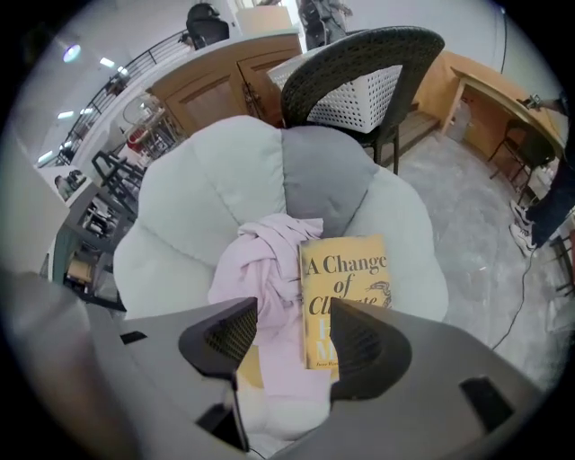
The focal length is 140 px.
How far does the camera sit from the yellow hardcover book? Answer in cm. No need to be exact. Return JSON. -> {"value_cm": 23}
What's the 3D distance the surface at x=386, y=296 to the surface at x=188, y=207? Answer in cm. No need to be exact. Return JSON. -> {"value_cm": 48}
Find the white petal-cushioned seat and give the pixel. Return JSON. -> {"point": [199, 216]}
